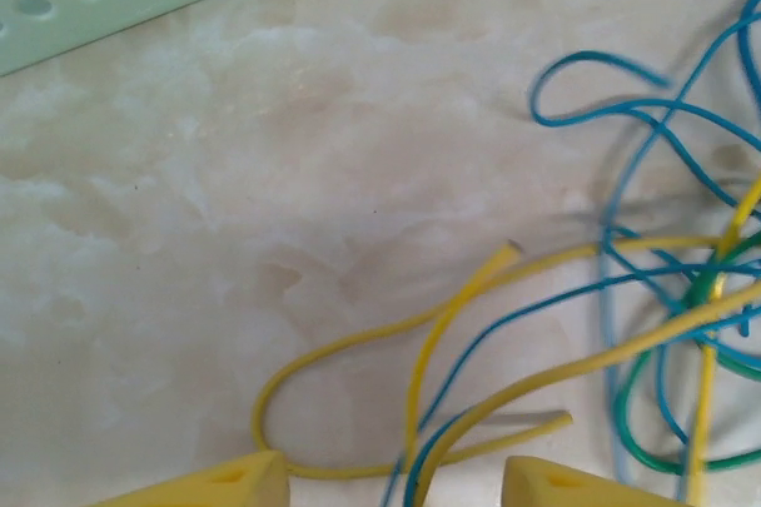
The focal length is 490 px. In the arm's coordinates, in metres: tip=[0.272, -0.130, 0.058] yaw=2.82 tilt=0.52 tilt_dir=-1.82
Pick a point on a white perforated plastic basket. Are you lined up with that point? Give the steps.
White perforated plastic basket: pixel (43, 25)
Going straight down, the gripper lands at: (402, 429)
Gap right in the picture ≈ -0.102 m
Gap up in the picture ≈ 0.113 m
Picture right, in the arm's axes = (cos(yaw), sin(yaw)) = (cos(2.82), sin(2.82)) = (-0.949, 0.316)
Picture up, in the arm's axes = (-sin(yaw), cos(yaw)) = (-0.316, -0.949)
Move = gap right × picture right + gap up × picture up = -0.102 × (-0.949, 0.316) + 0.113 × (-0.316, -0.949) = (0.061, -0.139) m
Goal = tip + move = (0.272, -0.130) + (0.061, -0.139) = (0.333, -0.269) m
Distance to move = √(0.061² + (-0.139)²) = 0.152 m
Lined up (within 0.02 m)? 0.152 ≥ 0.02, so no
